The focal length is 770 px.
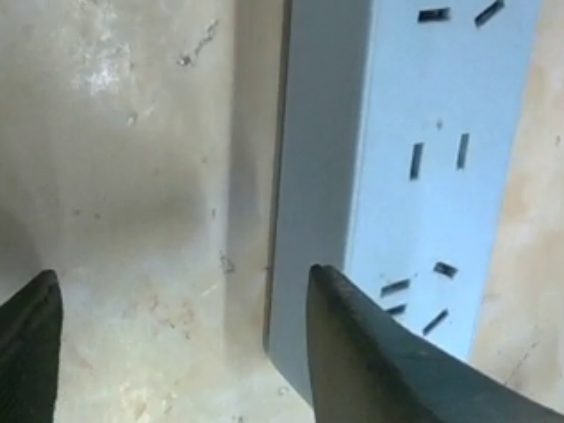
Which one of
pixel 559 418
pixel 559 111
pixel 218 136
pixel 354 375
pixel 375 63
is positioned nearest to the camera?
pixel 559 418

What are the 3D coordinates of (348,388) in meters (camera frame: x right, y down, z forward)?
(0.009, 0.025, 0.114)

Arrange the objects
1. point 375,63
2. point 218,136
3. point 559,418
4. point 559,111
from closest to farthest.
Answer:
point 559,418 → point 375,63 → point 218,136 → point 559,111

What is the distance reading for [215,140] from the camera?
160mm

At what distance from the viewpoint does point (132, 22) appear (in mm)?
139

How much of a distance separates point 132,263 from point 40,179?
0.03 m

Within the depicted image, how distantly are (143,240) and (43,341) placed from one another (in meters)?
0.04

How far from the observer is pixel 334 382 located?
0.12 meters

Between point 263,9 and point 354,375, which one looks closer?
point 354,375

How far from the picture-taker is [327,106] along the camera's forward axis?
0.496ft

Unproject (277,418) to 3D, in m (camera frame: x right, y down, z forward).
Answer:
(-0.002, 0.055, 0.207)

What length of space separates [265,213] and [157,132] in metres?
0.04

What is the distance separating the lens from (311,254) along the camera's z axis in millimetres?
166

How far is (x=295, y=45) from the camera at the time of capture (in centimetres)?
15.7

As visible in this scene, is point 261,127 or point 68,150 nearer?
point 68,150

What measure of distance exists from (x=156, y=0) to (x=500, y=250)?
0.14 meters

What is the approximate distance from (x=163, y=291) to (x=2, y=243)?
0.04 metres

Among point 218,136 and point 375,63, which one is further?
point 218,136

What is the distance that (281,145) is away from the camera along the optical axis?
0.559 ft

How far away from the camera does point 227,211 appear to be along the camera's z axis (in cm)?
16.9

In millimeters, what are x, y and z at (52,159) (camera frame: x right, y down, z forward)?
(-43, -10, 140)

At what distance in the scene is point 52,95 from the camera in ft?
0.44
